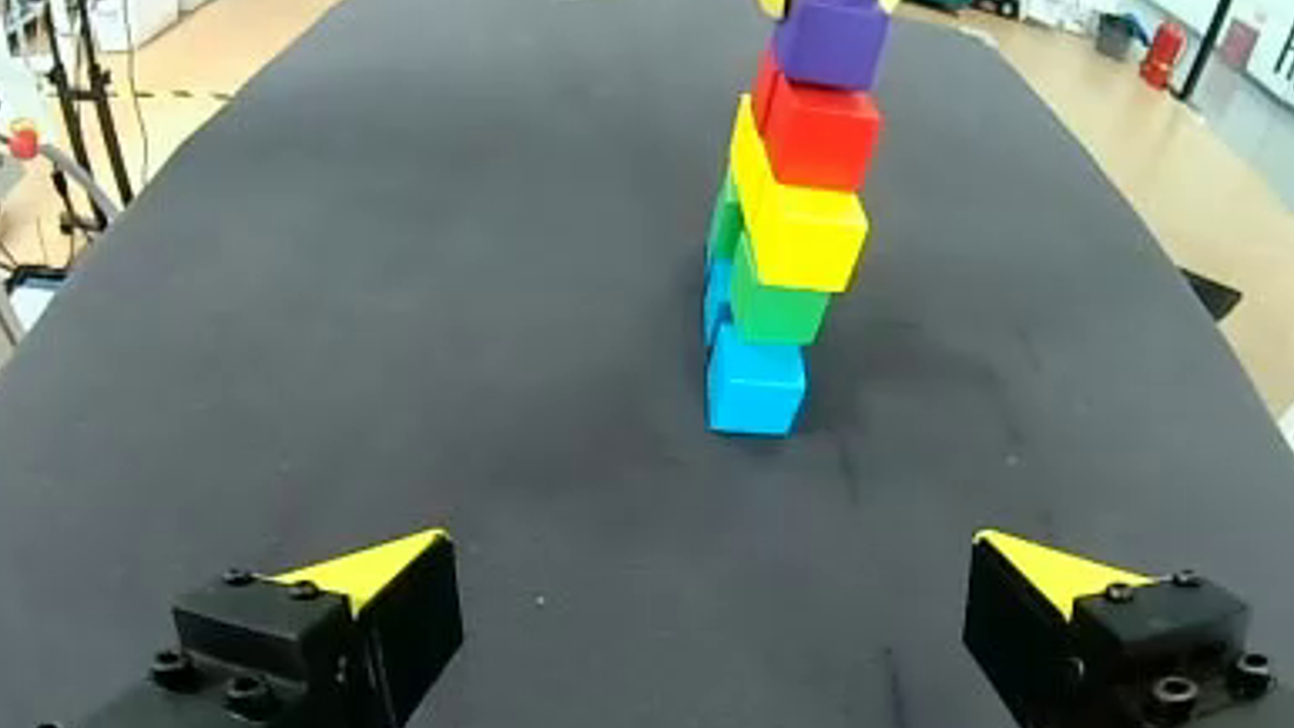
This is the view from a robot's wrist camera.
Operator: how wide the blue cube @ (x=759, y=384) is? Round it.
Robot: 3 centimetres
